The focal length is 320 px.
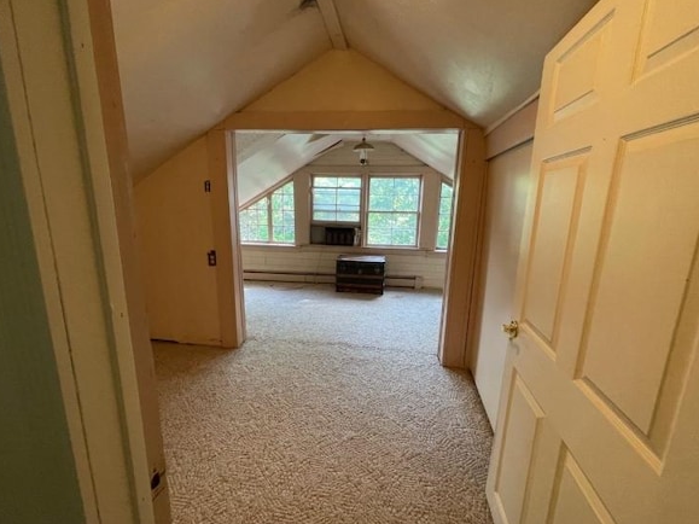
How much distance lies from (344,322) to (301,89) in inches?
92.4

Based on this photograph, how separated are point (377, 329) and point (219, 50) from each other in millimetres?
2734

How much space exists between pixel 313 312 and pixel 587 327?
11.1 ft

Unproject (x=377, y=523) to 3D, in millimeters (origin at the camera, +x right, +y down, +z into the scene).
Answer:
(119, 1115, 1367)

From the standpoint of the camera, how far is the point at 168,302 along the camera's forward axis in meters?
2.94

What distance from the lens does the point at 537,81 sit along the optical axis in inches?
53.1

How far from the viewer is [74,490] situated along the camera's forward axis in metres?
0.39

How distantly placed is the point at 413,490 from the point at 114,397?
155cm

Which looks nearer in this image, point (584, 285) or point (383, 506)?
point (584, 285)

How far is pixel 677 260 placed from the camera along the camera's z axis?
0.54 m

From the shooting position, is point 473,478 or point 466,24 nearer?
point 466,24

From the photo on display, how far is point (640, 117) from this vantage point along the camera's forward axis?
65 centimetres

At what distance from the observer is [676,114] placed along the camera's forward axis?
56 cm

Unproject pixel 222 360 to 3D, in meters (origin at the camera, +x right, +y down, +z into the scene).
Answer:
(-1.07, 0.83, 2.72)

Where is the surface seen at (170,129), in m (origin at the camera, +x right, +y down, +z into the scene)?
(-1.19, -0.88, 2.17)

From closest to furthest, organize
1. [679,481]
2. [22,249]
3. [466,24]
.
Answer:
[22,249] → [679,481] → [466,24]

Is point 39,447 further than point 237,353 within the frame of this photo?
No

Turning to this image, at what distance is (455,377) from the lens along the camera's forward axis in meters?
2.49

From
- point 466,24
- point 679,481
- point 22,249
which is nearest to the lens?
point 22,249

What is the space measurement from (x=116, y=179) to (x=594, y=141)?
3.31ft

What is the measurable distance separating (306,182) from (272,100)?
9.66 feet

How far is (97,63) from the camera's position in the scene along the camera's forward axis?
1.35ft

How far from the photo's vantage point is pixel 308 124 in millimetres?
2363
